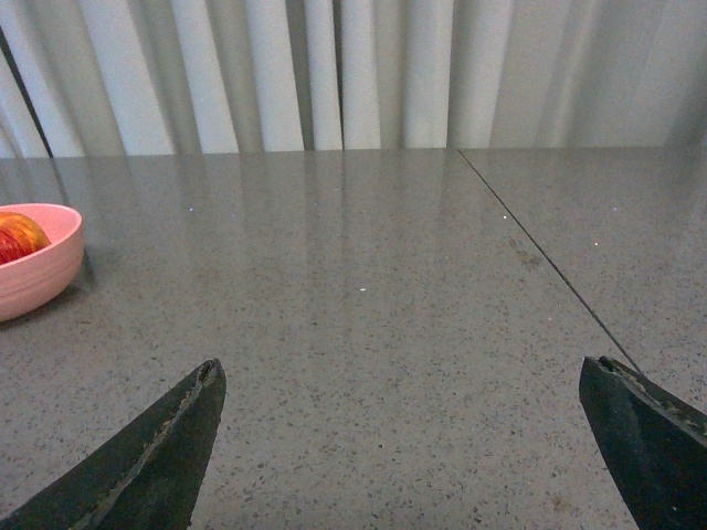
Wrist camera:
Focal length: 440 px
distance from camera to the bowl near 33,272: 295 millimetres.
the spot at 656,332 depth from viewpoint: 304 millimetres.
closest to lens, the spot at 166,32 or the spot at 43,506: The spot at 43,506.
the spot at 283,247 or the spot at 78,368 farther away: The spot at 283,247.
